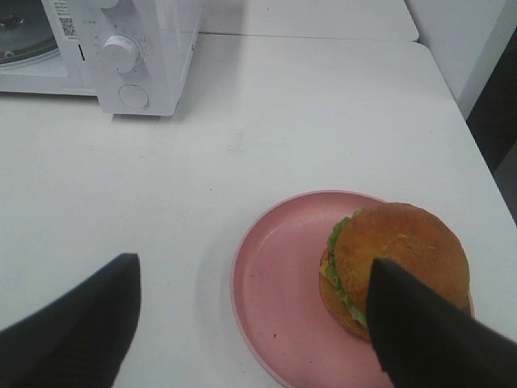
Operator: Is the pink plate @ (275, 275) beyond where the jaws end up after a 500 mm advance along their pointing direction? Reply YES or NO.
Robot: NO.
